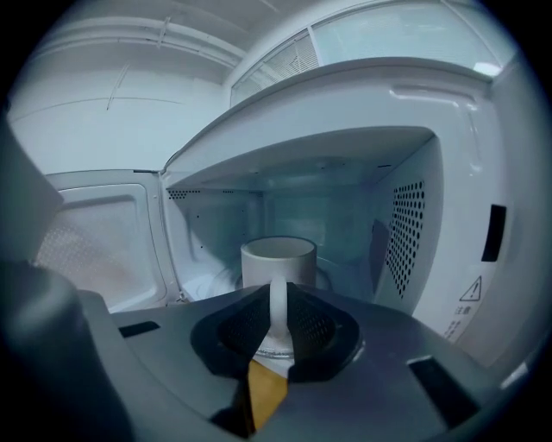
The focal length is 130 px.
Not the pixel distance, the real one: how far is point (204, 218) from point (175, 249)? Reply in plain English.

Around 0.081 m, point to point.

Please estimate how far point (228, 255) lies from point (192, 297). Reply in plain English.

About 0.138 m, straight-line.

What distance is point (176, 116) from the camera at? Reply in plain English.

It's 0.984 m away.

